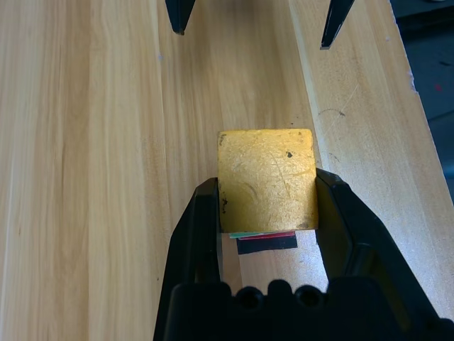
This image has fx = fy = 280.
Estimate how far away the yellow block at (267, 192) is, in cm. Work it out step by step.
True size ≈ 4.0 cm
Opposite edges: (265, 130), (269, 231)
Apparent size = √((269 - 265)² + (231 - 130)²) = 101 px
Distance = focal length × true size / apparent size = 280 × 4.0 / 101 = 11.1 cm
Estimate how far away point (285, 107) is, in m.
0.26
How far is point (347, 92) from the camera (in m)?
0.25
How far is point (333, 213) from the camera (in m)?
0.09
